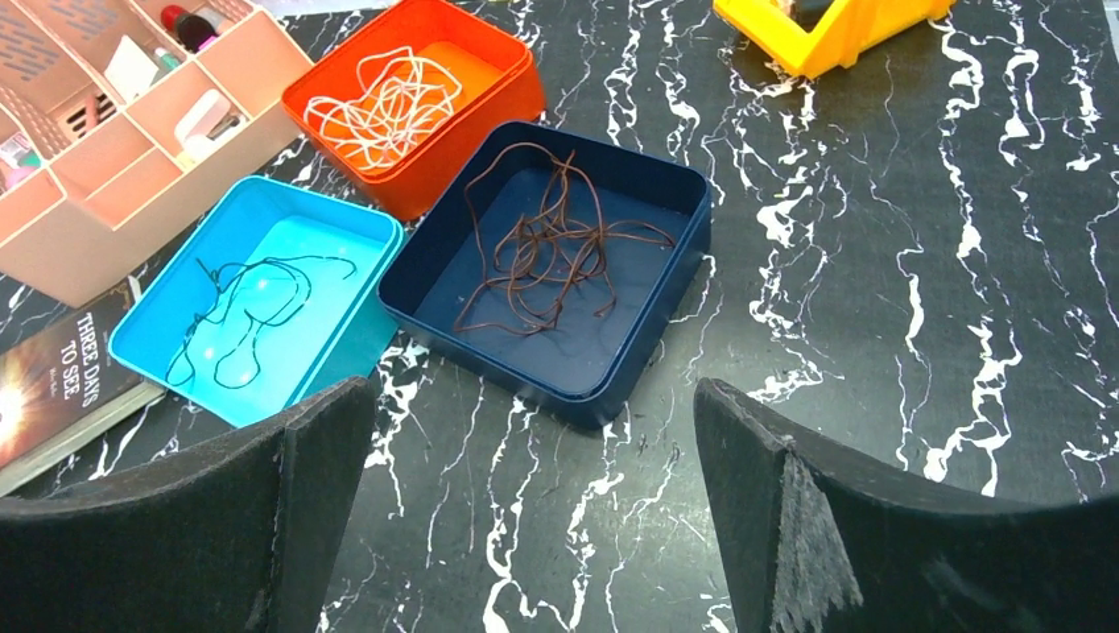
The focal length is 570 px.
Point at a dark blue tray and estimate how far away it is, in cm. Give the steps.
Pixel: (573, 365)
Edges: (442, 196), (669, 316)
Size in pixels = sqrt((669 - 442)^2 + (316 - 196)^2) = 257 px
Real size ≈ 19.3 cm
Depth = focal length * real size / size in pixels = 570 * 19.3 / 257 = 42.8 cm
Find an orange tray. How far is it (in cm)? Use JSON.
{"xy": [449, 36], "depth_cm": 59.7}
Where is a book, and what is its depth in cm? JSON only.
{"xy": [71, 392], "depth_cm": 47.8}
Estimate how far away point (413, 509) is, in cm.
38.2
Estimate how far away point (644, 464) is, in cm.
36.4
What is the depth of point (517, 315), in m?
0.433
